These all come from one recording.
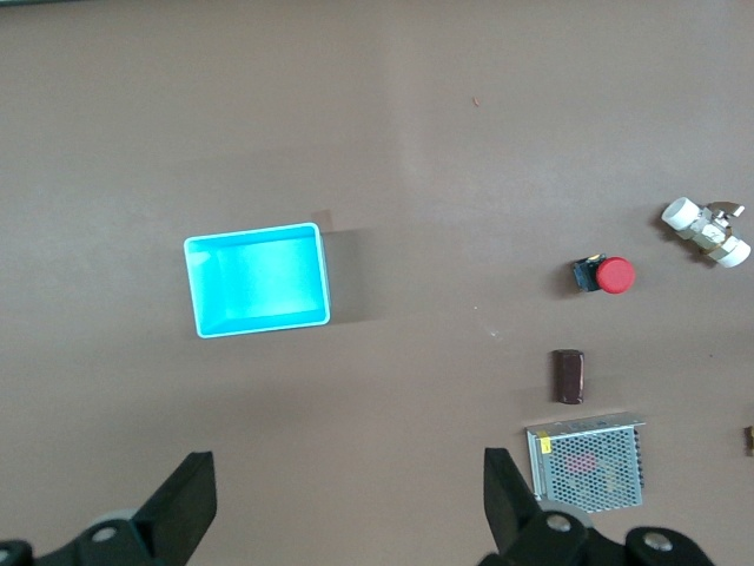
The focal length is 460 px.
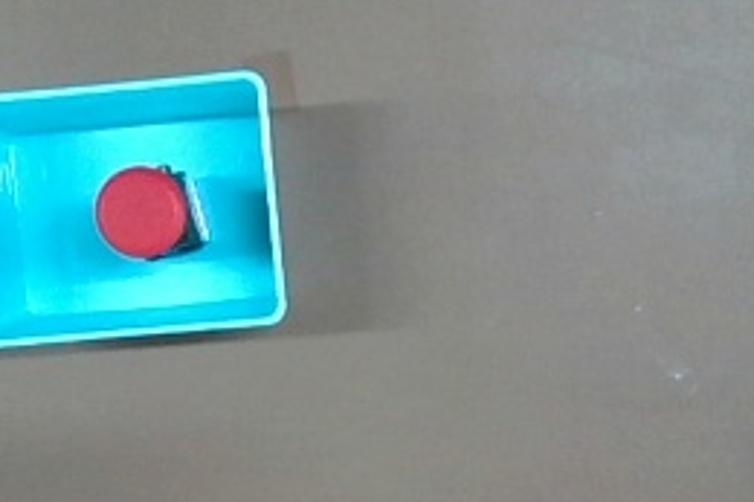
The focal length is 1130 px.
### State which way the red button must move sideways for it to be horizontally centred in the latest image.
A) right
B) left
A)

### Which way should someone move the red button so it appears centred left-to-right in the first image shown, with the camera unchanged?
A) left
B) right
A)

